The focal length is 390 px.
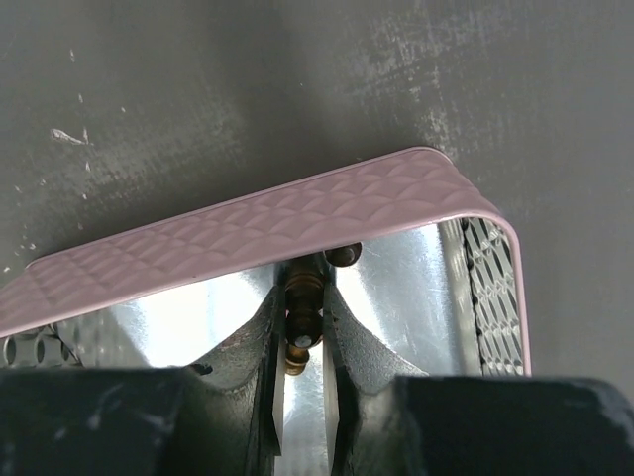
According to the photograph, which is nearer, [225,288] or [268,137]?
[268,137]

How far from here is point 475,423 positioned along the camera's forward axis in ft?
0.105

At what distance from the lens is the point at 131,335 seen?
167 mm

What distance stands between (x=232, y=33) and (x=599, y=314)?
0.180 m

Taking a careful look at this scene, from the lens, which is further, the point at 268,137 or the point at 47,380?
the point at 268,137

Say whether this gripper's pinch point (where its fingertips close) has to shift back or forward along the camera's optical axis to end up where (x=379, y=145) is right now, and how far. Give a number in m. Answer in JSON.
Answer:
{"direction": "back", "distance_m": 0.019}

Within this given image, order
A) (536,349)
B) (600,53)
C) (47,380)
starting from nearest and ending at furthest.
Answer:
(47,380) → (600,53) → (536,349)

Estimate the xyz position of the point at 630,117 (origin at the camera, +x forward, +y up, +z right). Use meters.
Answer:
(0.125, 0.040, 0.102)

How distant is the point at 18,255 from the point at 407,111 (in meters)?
0.155

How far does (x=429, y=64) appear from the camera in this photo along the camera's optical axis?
0.118m

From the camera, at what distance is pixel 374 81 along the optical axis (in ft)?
0.394

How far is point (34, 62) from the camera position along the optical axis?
0.117 metres

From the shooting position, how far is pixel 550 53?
116 mm

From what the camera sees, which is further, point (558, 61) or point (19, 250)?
point (19, 250)

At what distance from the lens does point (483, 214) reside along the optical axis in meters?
0.086

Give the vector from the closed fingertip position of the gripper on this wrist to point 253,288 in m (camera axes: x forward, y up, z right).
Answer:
(0.006, 0.002, -0.022)

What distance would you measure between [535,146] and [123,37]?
0.443 feet

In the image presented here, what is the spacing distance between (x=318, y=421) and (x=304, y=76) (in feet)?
0.524

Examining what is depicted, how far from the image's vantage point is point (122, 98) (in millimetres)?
122

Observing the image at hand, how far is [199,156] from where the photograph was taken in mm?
131

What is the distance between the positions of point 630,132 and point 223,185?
0.138 metres

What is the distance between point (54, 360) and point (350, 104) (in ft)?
0.508

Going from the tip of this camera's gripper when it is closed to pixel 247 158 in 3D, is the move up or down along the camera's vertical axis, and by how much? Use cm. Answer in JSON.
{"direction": "up", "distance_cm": 4.8}

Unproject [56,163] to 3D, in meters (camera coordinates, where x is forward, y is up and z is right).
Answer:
(0.132, 0.027, -0.089)

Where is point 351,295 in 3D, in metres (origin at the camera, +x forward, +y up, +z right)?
(0.156, -0.022, 0.014)

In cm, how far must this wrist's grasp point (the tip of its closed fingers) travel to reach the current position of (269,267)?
1.8

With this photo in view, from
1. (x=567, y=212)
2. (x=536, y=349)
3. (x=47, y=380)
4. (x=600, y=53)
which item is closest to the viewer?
(x=47, y=380)
